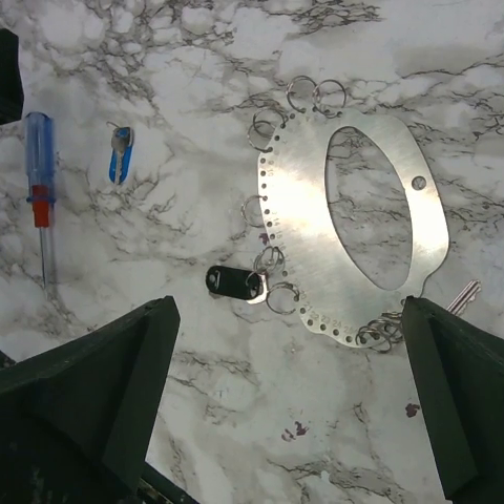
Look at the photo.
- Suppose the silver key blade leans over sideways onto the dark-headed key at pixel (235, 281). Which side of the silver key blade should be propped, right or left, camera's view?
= left
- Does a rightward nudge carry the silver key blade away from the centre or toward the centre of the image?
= away from the centre
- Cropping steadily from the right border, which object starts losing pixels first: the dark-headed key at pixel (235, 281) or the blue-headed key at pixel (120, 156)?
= the dark-headed key
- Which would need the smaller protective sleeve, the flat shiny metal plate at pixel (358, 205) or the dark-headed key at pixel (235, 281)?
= the dark-headed key
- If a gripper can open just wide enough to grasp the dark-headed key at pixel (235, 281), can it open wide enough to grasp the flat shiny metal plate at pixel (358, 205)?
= no
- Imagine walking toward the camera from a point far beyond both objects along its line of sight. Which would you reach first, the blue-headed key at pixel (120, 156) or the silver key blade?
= the blue-headed key
